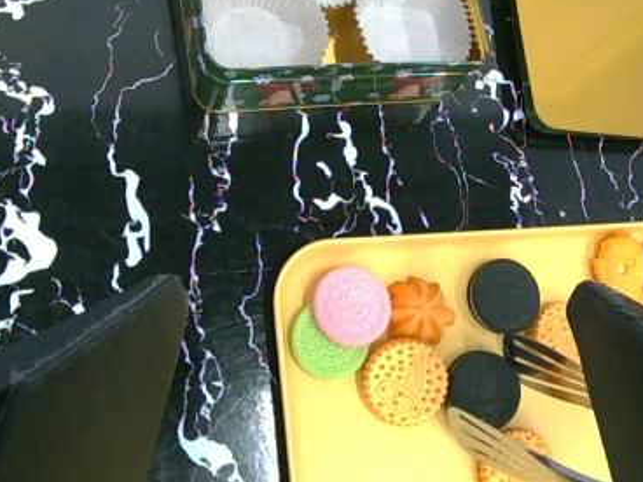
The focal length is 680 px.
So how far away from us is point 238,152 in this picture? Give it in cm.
39.6 centimeters
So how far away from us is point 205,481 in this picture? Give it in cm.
35.4 centimeters
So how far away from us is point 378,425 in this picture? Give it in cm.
38.0 centimeters
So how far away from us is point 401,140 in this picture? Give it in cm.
42.5 centimeters
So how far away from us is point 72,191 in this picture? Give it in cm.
36.8 centimeters
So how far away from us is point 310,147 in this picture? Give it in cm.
40.9 centimeters
